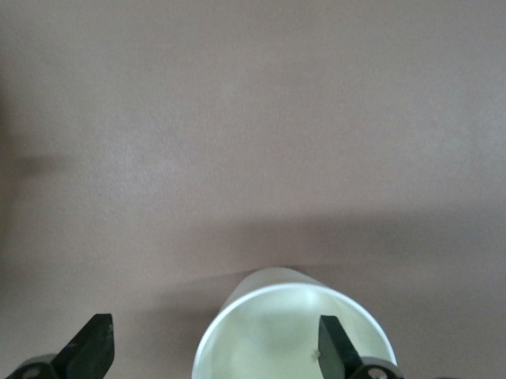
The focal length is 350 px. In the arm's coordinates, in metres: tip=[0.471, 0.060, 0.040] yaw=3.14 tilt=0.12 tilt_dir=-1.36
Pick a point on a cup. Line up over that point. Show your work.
Cup: pixel (256, 365)
Spot straight below the gripper: (215, 334)
Error right in the picture: about 0.019 m
Error up in the picture: about -0.031 m
Picture right, in the arm's axes = (cos(yaw), sin(yaw)) = (cos(3.14), sin(3.14)) = (-1.000, 0.002)
Picture up, in the arm's axes = (-sin(yaw), cos(yaw)) = (-0.002, -1.000)
Move = error right * picture right + error up * picture up = 0.019 * (-1.000, 0.002) + (-0.031) * (-0.002, -1.000) = (-0.019, 0.031) m
Goal = tip + move = (0.471, 0.060) + (-0.019, 0.031) = (0.452, 0.091) m
Distance to move = sqrt((-0.019)^2 + 0.031^2) = 0.036 m
Lined up already (within 0.02 m)? 0.036 >= 0.02, so no
